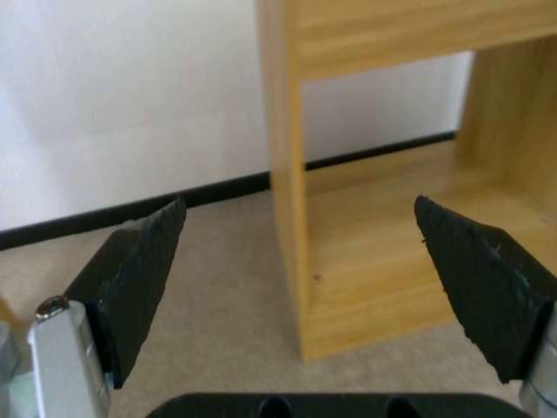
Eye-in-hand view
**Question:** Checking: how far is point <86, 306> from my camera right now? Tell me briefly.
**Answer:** The depth of point <86, 306> is 67 mm.

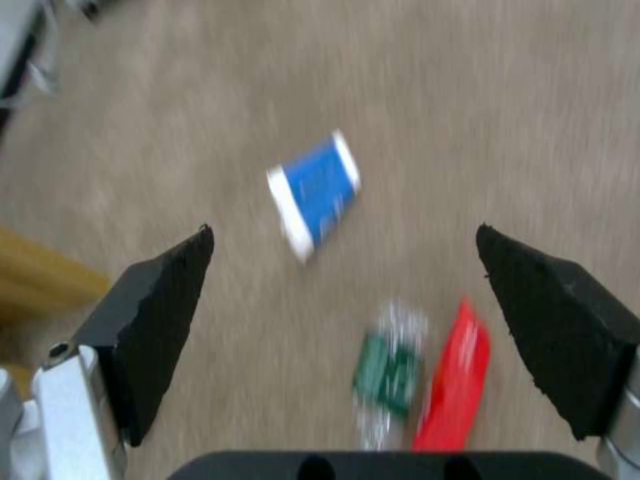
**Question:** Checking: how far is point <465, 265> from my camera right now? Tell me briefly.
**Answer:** The depth of point <465, 265> is 354 mm.

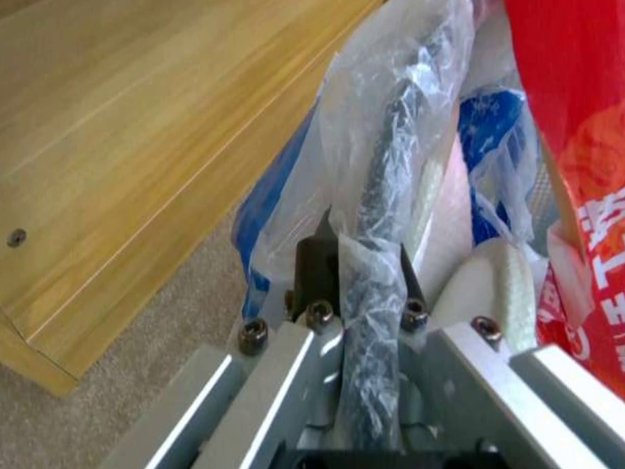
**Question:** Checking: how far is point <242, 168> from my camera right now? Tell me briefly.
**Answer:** The depth of point <242, 168> is 417 mm.

